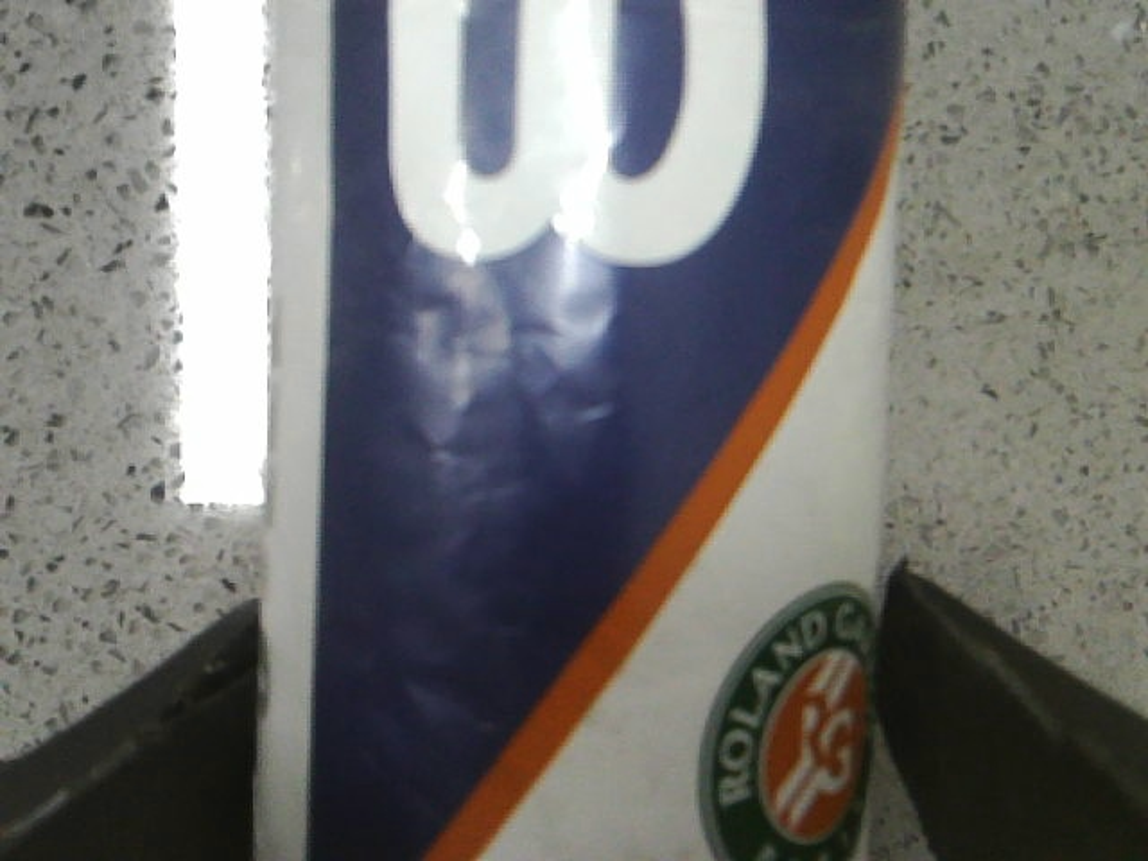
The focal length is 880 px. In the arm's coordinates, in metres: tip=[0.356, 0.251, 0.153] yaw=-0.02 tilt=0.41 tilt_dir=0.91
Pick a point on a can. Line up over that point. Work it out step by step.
Can: pixel (583, 232)
Going straight down, the gripper lands at: (591, 652)
Offset right in the image ≈ -0.011 m
Offset up in the image ≈ 0.047 m
Image right, in the arm's axes = (cos(yaw), sin(yaw)) = (cos(-0.02), sin(-0.02)) = (1.000, -0.020)
Image up, in the arm's axes = (-sin(yaw), cos(yaw)) = (0.020, 1.000)
Move = offset right · image right + offset up · image up = -0.011 · (1.000, -0.020) + 0.047 · (0.020, 1.000) = (-0.010, 0.047) m
Target = tip + move = (0.356, 0.251) + (-0.010, 0.047) = (0.346, 0.298) m
Distance to move = √((-0.010)² + 0.047²) = 0.048 m
Lined up before moving (within 0.02 m)? 0.048 ≥ 0.02, so no
